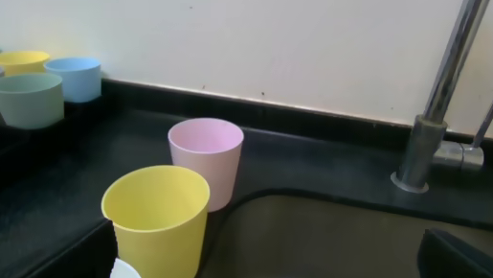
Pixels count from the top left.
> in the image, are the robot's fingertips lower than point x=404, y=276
No.
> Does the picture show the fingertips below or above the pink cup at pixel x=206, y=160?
In the picture, the fingertips are below the pink cup at pixel x=206, y=160.
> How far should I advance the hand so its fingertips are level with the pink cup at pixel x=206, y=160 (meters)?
The pink cup at pixel x=206, y=160: 0.174 m.
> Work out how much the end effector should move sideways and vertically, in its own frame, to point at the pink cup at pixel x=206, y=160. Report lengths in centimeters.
Move 6.4 cm to the left and 9.0 cm down.
